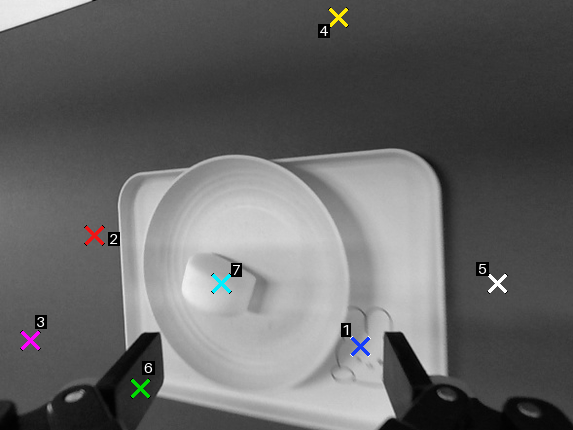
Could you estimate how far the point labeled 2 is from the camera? 414 millimeters
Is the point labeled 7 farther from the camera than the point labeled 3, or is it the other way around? The point labeled 3
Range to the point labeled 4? 297 millimeters
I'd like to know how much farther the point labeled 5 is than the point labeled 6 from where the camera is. 125 millimeters
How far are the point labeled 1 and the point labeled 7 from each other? 126 millimeters
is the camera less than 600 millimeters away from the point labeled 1 Yes
